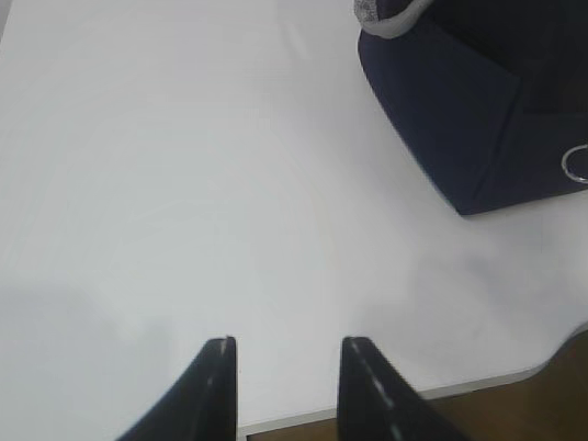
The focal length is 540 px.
How far in the gripper's pointing direction does the bag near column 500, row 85 lie beyond the fingertips? Use cm. Leave out the unit.
23.1
Does the bag lie on the left-hand or right-hand side of the gripper?
right
How far up or down in the gripper frame must the TCP shift to be aligned with the bag? Use cm. Leave out the unit. Use signs: + is up.
4.3
